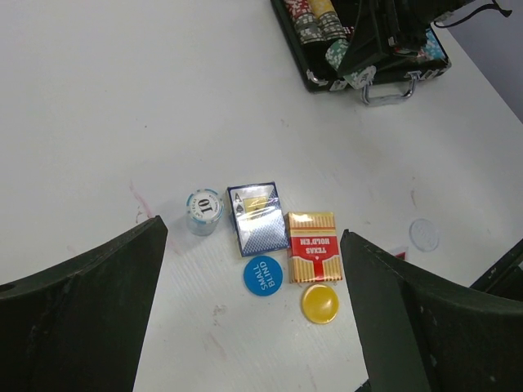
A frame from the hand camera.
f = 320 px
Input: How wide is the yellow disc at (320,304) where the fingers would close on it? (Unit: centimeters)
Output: 5.0 centimeters
